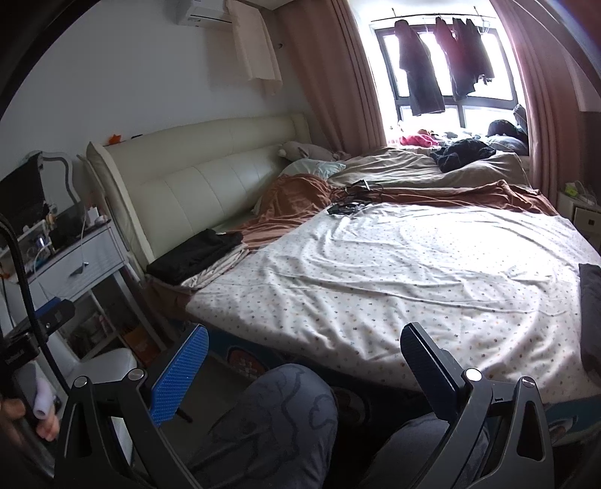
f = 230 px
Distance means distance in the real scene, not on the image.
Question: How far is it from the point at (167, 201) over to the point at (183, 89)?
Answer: 32.0 in

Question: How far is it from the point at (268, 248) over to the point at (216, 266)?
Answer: 7.7 in

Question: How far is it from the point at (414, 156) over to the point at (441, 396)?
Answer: 63.6 in

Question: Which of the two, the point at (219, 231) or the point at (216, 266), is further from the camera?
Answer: the point at (219, 231)

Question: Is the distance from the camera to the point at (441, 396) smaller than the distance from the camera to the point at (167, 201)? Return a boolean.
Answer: true

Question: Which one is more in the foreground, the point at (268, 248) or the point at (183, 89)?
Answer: the point at (268, 248)

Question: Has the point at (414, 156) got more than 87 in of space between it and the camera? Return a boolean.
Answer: false

